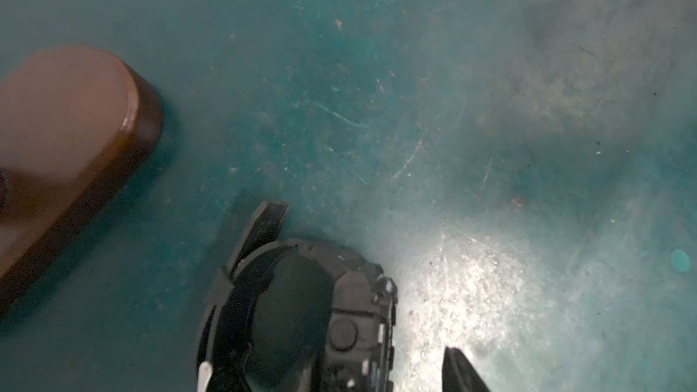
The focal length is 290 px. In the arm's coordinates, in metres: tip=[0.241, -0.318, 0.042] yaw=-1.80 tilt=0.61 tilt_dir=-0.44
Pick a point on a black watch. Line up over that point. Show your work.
Black watch: at (357, 332)
Going straight down, the gripper lands at: (382, 365)
Gap right in the picture ≈ -0.009 m
Gap up in the picture ≈ 0.015 m
Picture right, in the arm's axes = (cos(yaw), sin(yaw)) = (cos(-1.80), sin(-1.80)) = (-0.227, -0.974)
Picture up, in the arm's axes = (-sin(yaw), cos(yaw)) = (0.974, -0.227)
Move = gap right * picture right + gap up * picture up = -0.009 * (-0.227, -0.974) + 0.015 * (0.974, -0.227) = (0.017, 0.005) m
New position = tip + move = (0.241, -0.318) + (0.017, 0.005) = (0.258, -0.313) m
Length of the move = sqrt(0.017^2 + 0.005^2) = 0.018 m
Already lined up (within 0.02 m)? 0.018 < 0.02, so yes
